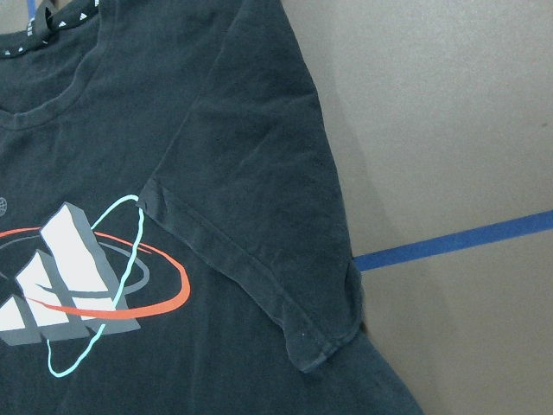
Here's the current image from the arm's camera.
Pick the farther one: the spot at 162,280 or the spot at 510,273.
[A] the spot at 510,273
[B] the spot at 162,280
[B]
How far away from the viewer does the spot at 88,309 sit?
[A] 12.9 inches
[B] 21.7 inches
[A]
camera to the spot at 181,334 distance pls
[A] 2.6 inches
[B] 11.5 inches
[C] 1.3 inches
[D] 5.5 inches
[B]
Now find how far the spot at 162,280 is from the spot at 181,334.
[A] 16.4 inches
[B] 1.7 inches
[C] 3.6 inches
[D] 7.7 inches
[B]
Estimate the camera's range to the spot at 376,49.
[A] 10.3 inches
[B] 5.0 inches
[A]
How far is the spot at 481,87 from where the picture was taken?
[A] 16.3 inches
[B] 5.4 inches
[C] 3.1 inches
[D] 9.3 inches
[D]
